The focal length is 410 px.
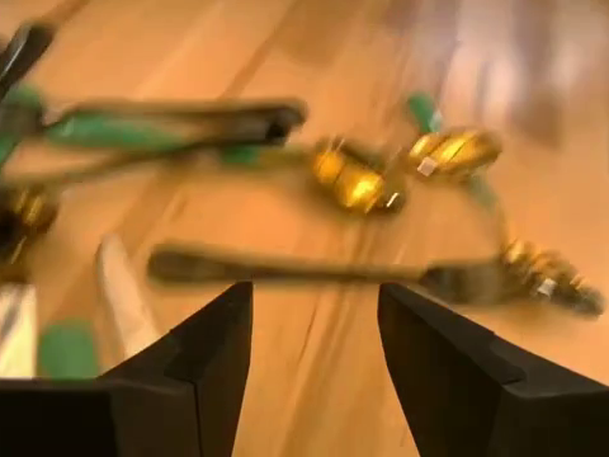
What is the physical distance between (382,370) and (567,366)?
18.5cm

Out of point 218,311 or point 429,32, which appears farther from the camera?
point 429,32

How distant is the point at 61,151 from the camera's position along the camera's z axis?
19.5cm

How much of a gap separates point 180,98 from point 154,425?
227mm

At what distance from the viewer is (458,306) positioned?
223mm

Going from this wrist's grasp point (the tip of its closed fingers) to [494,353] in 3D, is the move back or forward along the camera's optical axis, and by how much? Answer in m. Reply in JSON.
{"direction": "back", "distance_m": 0.040}

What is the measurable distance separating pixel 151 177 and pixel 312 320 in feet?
0.356

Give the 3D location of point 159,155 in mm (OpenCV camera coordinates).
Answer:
(-77, -39, 212)

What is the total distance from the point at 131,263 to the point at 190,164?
0.065 metres

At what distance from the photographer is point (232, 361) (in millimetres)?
79

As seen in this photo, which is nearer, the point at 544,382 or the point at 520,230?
the point at 544,382

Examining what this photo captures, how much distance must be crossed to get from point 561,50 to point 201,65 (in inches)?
13.51

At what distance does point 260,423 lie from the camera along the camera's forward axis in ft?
0.540

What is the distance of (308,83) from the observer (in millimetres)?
278

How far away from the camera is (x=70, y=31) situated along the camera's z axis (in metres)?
0.239

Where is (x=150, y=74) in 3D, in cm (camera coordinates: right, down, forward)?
(-9.3, -9.3, 24.1)

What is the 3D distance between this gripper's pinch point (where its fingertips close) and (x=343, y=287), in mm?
100

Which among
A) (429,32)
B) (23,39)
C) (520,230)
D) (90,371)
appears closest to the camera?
(90,371)

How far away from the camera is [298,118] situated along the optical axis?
0.255 m

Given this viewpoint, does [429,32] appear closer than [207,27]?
No

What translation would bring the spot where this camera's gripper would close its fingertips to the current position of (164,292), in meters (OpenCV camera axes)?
(-0.063, 0.009, 0.069)

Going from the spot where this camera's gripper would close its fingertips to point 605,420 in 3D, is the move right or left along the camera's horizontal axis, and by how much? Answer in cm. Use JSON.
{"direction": "right", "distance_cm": 2.6}

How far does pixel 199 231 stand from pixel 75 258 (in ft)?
0.188

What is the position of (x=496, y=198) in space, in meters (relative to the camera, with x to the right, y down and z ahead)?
(0.122, -0.019, 0.274)

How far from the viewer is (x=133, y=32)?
0.835 feet

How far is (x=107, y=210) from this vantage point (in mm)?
189

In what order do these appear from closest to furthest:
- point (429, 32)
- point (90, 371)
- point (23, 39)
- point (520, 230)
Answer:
point (90, 371) < point (23, 39) < point (520, 230) < point (429, 32)
